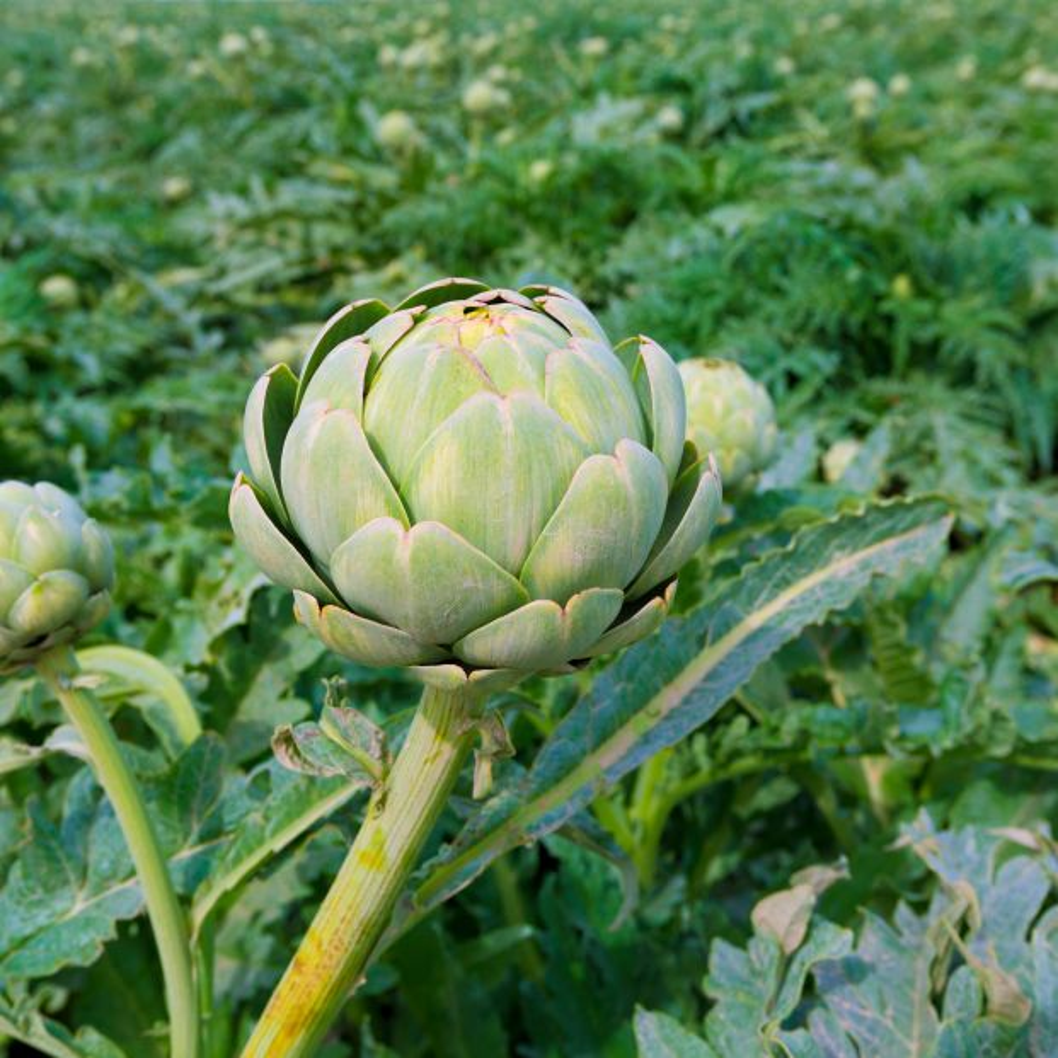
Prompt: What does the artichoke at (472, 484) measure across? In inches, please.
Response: Approx. 4.0 inches.

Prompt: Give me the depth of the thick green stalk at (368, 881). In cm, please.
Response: Approx. 39.2 centimetres.

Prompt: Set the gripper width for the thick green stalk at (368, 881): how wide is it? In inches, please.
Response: Approx. 0.6 inches.

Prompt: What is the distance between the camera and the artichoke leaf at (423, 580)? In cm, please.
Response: Approx. 35.5 centimetres.

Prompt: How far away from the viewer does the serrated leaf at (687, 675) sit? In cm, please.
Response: Approx. 46.8 centimetres.

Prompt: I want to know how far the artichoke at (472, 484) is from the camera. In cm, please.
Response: Approx. 36.0 centimetres.

